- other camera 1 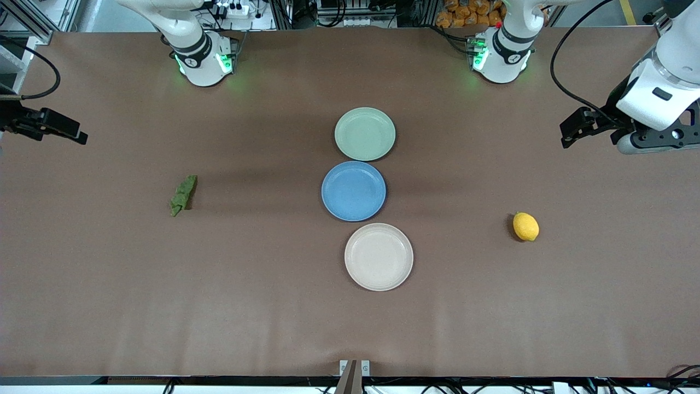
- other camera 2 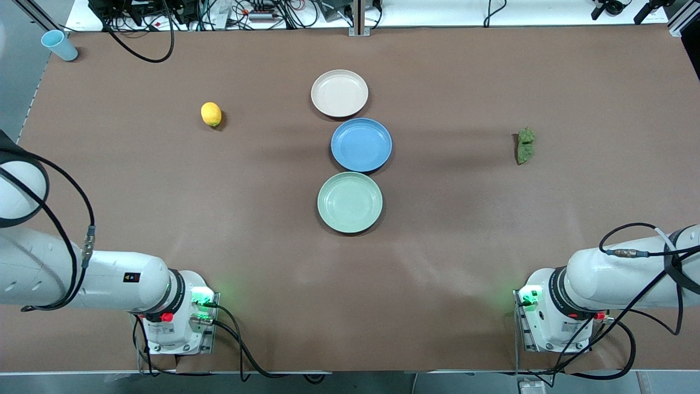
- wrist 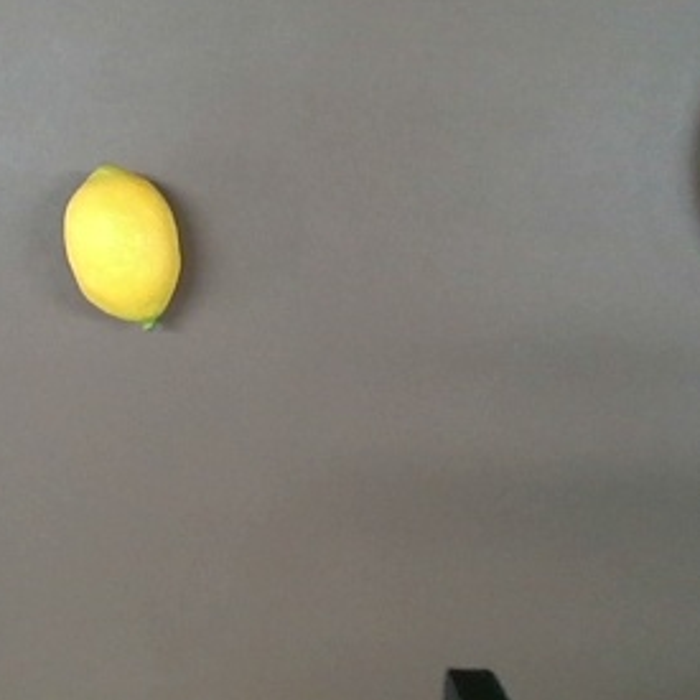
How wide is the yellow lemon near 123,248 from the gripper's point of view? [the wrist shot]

I'd estimate 3 inches.

